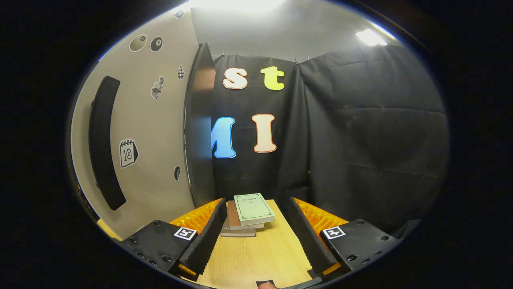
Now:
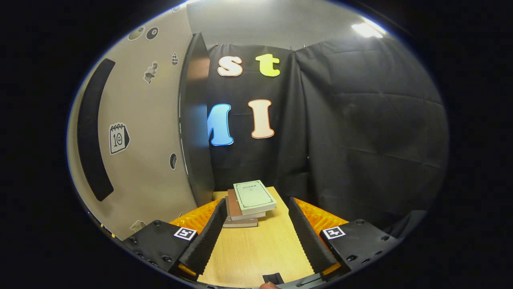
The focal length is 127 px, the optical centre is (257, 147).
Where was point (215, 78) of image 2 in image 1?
[220, 90]
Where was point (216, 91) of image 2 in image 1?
[221, 104]
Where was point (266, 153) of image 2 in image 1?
[268, 167]
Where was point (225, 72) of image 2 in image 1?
[230, 85]
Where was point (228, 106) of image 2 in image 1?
[232, 120]
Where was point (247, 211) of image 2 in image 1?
[246, 222]
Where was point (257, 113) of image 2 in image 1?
[260, 128]
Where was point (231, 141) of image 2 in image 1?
[233, 154]
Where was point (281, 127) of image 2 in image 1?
[283, 141]
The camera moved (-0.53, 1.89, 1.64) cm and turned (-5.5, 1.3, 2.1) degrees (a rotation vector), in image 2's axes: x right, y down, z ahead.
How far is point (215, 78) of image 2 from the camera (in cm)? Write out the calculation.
Match in image 1: (220, 90)
Lens distortion: too large to triangulate
Depth ≈ 74.3 cm
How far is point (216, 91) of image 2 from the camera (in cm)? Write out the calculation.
Match in image 1: (221, 104)
Lens distortion: too large to triangulate
Depth ≈ 76.1 cm
